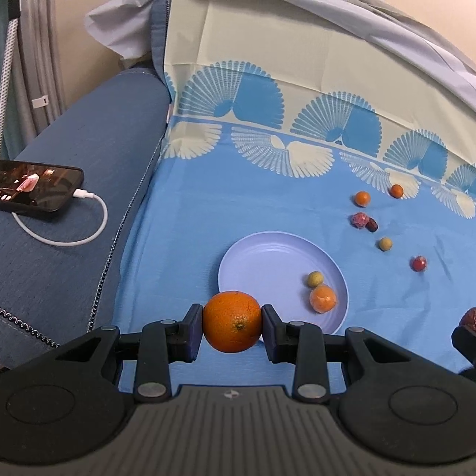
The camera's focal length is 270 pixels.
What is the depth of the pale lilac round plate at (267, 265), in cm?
40.7
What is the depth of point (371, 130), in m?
0.645
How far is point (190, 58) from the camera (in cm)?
53.4
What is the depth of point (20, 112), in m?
0.535
